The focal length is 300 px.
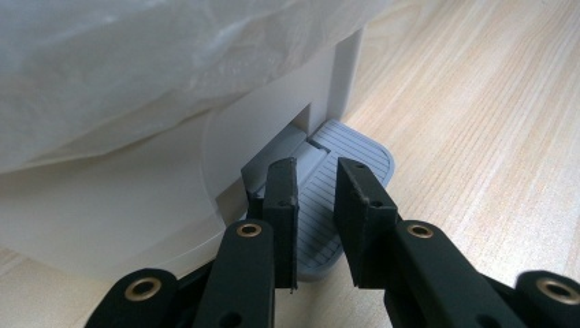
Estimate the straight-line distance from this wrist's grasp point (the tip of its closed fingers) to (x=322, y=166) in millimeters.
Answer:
7

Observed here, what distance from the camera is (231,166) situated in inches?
2.94

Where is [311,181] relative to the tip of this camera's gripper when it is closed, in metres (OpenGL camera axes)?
(-0.002, 0.001, 0.008)

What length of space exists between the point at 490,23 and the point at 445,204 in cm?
16.4

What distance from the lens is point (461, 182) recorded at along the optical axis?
0.132 metres

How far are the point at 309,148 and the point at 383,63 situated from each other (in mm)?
104

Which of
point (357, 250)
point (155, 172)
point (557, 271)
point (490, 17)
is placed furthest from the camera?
point (490, 17)

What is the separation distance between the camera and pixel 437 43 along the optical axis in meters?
0.198

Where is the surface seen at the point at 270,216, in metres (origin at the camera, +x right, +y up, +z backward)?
(-0.005, -0.013, -0.074)

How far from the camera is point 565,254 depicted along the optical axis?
0.111 meters

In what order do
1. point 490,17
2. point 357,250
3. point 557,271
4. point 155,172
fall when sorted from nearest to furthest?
point 155,172
point 357,250
point 557,271
point 490,17

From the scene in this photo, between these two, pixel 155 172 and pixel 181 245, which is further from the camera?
pixel 181 245

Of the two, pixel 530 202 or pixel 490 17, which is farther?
pixel 490 17

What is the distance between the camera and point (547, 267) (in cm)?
10.9

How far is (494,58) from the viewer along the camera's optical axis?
186 millimetres

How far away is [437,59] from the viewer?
0.187 metres

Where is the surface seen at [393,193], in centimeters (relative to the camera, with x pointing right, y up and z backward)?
(4.4, -1.2, -12.7)

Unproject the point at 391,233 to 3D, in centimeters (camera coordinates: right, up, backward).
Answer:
(2.3, -1.6, -6.8)

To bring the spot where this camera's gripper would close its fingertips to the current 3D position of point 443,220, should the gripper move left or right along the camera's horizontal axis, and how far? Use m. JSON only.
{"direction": "right", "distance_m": 0.053}

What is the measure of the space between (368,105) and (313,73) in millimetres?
82

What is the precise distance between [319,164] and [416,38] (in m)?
0.145

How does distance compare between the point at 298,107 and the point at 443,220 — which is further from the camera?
the point at 443,220

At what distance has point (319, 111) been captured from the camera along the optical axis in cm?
11.2

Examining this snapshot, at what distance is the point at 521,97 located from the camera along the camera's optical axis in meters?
0.163

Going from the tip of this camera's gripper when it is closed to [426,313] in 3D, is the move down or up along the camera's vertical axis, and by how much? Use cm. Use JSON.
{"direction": "down", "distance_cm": 1.8}

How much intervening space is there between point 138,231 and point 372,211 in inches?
2.10

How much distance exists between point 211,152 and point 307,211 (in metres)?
0.046
